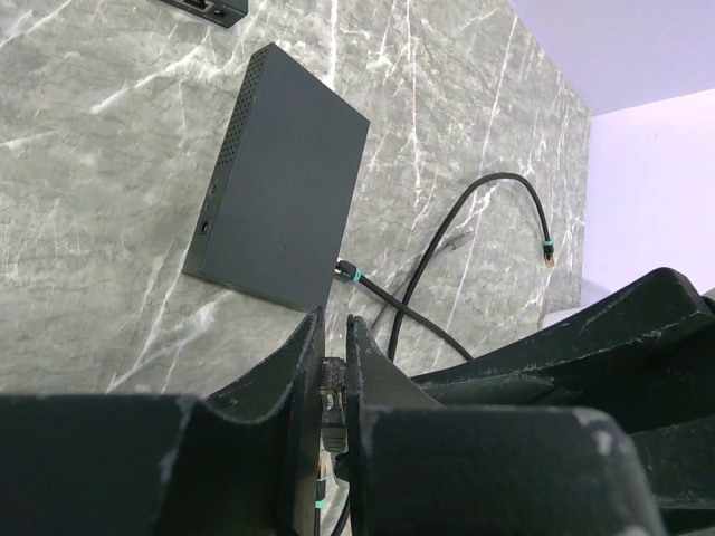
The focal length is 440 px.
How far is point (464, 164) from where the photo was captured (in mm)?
498

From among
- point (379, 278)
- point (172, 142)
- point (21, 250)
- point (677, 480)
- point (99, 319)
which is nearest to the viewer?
point (677, 480)

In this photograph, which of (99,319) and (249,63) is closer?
(99,319)

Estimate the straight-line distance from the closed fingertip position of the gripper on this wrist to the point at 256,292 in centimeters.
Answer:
14.3

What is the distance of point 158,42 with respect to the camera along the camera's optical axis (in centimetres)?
25.6

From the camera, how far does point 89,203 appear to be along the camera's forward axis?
0.231 metres

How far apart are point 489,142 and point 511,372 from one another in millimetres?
454

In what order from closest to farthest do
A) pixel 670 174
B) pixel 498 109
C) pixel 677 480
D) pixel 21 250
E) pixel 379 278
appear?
1. pixel 677 480
2. pixel 21 250
3. pixel 379 278
4. pixel 498 109
5. pixel 670 174

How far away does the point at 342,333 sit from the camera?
0.121 metres

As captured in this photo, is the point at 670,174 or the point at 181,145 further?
the point at 670,174

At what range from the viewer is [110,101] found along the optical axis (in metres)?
0.238

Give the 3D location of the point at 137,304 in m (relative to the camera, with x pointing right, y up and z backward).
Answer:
(-0.125, -0.019, -0.249)

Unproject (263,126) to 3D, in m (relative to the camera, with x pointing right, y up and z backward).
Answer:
(-0.059, 0.092, -0.278)

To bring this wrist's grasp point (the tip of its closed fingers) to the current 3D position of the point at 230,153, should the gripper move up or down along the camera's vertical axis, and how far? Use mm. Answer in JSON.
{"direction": "up", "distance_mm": 90}

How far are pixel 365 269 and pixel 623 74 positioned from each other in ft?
2.061

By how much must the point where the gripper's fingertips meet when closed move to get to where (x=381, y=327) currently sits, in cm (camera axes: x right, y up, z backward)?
(2.9, -3.4, -25.0)

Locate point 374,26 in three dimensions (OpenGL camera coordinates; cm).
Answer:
(1.7, 22.0, -38.9)

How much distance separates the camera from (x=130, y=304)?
0.246 m

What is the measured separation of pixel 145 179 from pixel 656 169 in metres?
0.838

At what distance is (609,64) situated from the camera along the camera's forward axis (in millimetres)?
688

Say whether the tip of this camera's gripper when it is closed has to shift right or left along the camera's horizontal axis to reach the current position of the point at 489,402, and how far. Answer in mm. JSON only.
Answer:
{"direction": "right", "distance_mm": 54}

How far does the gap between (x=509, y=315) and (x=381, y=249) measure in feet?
0.886

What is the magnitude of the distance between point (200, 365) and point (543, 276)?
0.549m

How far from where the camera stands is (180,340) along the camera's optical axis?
0.878ft

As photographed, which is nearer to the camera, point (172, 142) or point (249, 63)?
point (172, 142)

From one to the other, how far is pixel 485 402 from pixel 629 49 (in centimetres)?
72.3

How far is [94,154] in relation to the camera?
0.764 feet
